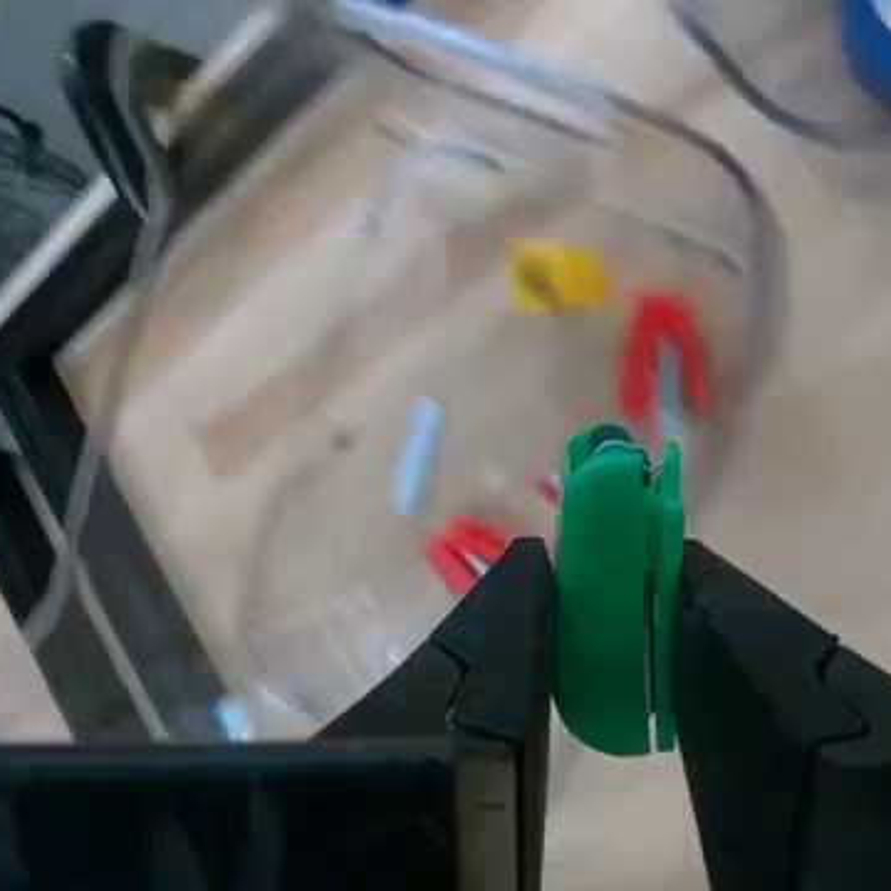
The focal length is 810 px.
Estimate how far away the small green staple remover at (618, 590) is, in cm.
9.1
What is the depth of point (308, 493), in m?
0.316
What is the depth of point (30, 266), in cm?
34.3
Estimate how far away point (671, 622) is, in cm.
8.9
